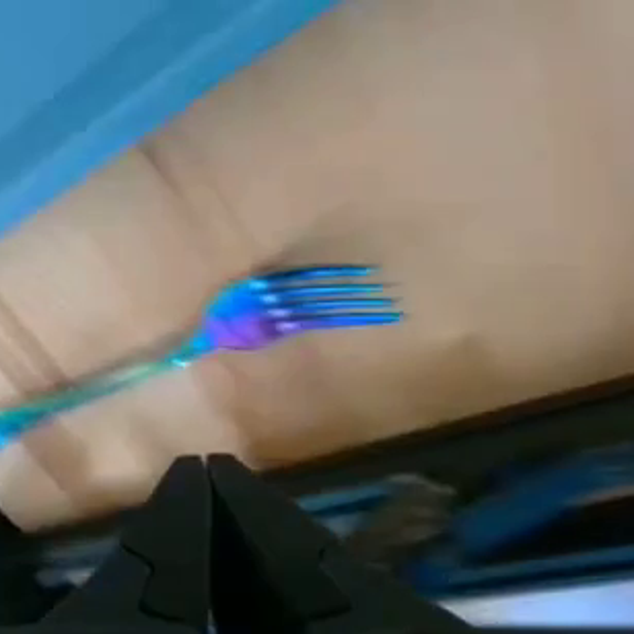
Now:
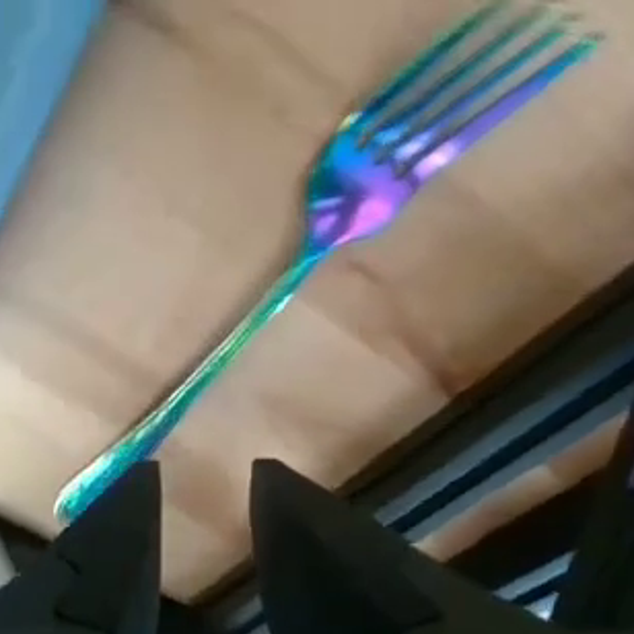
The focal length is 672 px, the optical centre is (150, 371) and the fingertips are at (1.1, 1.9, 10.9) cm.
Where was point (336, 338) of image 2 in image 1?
[197, 401]
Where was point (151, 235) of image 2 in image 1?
[97, 285]
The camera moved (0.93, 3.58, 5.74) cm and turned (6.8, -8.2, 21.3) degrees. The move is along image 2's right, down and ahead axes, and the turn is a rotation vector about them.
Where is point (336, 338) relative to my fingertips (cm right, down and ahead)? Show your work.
Match in image 1: (197, 401)
Lens distortion: small
Corrected for the turn = (197, 401) rotated by (-6.8, 8.2, -21.3) degrees = (317, 444)
Disparity in y = 444 - 338 = 106 px
Pixels from centre = 444 - 371 = 73 px
Depth = (focal length * move down - pixels from centre * move ahead) / disparity = (672 * 3.58 - 73 * 5.74) / 106 = (2405.76 - 419.02) / 106 = 1986.74 / 106 = 18.7 cm
Right of the camera = (x - centre x) * depth / focal length = (336 - 150) * 18.7 / 672 = 5.2 cm
Down from the camera = (y - centre y) * depth / focal length = (338 - 371) * 18.7 / 672 = -0.9 cm
From the fingertips = (right, down, depth) - fingertips = (5.2, -0.9, 18.7) - (1.1, 1.9, 10.9) = (4.1, -2.8, 7.8) cm
Between the fingers? no
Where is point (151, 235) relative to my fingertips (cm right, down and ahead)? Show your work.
Match in image 1: (97, 285)
Lens distortion: small
Corrected for the turn = (97, 285) rotated by (-6.8, 8.2, -21.3) degrees = (179, 371)
Disparity in y = 371 - 235 = 136 px
Pixels from centre = 371 - 371 = 0 px
Depth = (focal length * move down - pixels from centre * move ahead) / disparity = (672 * 3.58 - 0 * 5.74) / 136 = (2405.76 - 0) / 136 = 2405.76 / 136 = 17.7 cm
Right of the camera = (x - centre x) * depth / focal length = (151 - 150) * 17.7 / 672 = 0.0 cm
Down from the camera = (y - centre y) * depth / focal length = (235 - 371) * 17.7 / 672 = -3.6 cm
From the fingertips = (right, down, depth) - fingertips = (0.0, -3.6, 17.7) - (1.1, 1.9, 10.9) = (-1.1, -5.5, 6.8) cm
Between the fingers? no
